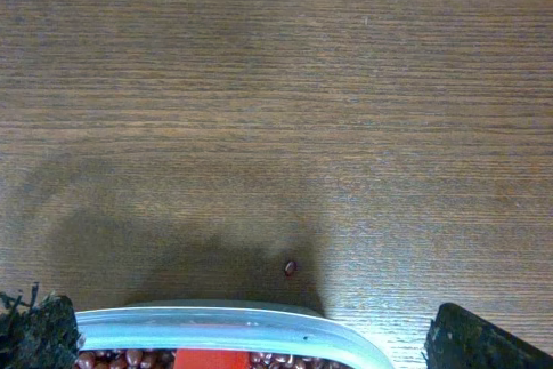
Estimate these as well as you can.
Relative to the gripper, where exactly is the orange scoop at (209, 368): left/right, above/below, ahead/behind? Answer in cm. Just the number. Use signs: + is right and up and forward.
-2.0, -5.8, +3.2

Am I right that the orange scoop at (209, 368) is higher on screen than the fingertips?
no

